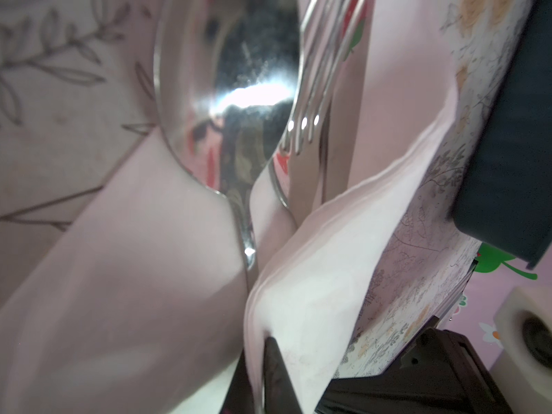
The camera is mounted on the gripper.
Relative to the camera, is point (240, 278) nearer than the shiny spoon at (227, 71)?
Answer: no
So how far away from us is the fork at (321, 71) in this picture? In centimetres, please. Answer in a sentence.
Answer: Along the camera's viewing axis, the fork at (321, 71) is 7.5 cm out.
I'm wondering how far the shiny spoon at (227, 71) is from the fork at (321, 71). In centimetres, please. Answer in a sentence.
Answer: The real-world distance between the fork at (321, 71) and the shiny spoon at (227, 71) is approximately 3.3 cm.
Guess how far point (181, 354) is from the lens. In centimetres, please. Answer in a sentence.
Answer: The camera sees point (181, 354) at a depth of 7.8 cm.
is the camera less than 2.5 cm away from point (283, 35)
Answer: no
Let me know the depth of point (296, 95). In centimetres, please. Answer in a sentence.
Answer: Relative to the camera, point (296, 95) sits at a depth of 7.0 cm.
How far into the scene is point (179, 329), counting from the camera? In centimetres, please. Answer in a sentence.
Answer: In this image, the depth of point (179, 329) is roughly 7.4 cm.
